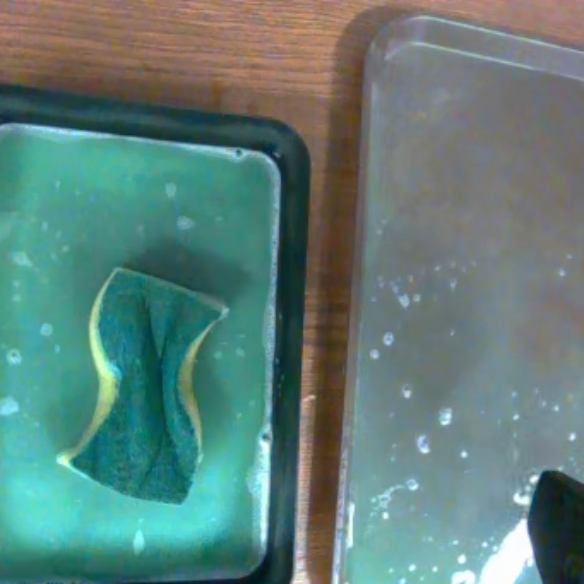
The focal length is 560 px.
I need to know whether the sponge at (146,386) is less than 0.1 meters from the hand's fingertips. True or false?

false

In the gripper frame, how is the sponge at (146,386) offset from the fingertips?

0.063 meters left; 0.099 meters down; 0.184 meters forward

